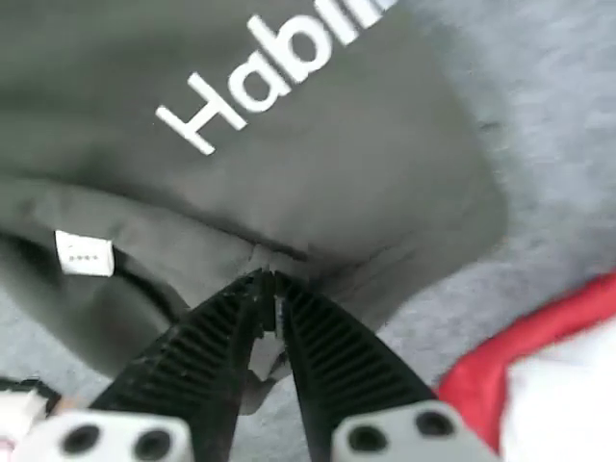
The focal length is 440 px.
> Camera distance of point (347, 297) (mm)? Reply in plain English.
Relative to the camera, point (347, 297) sits at a depth of 171 mm.
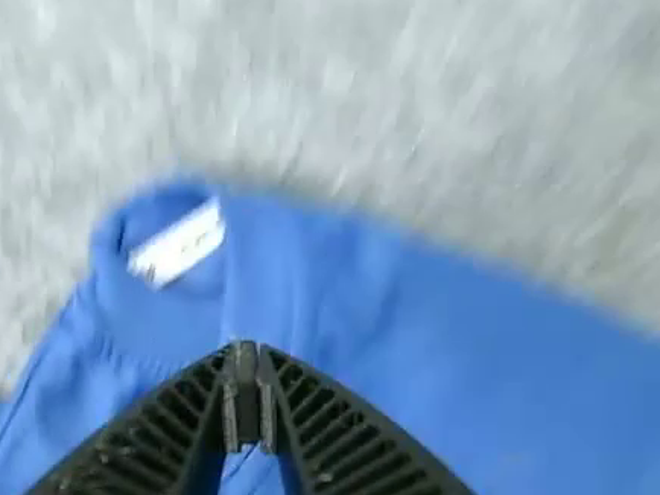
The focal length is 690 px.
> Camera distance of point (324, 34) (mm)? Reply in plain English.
Relative to the camera, point (324, 34) sits at a depth of 192 mm.
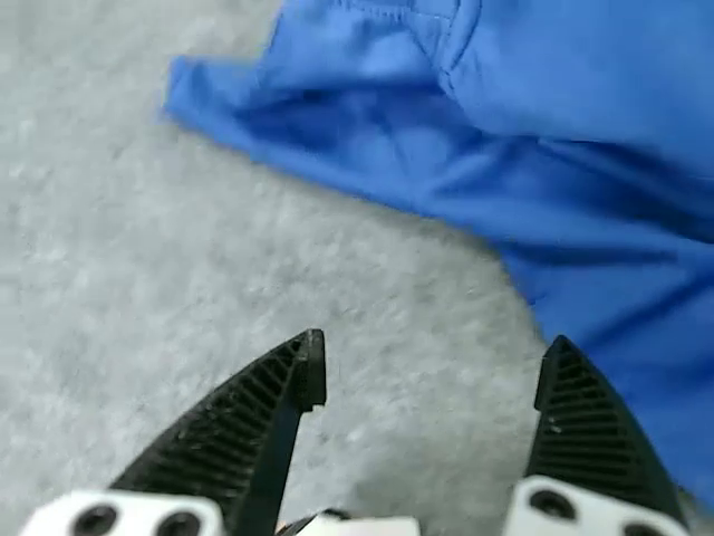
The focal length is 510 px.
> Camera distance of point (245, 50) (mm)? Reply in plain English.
Relative to the camera, point (245, 50) sits at a depth of 215 mm.
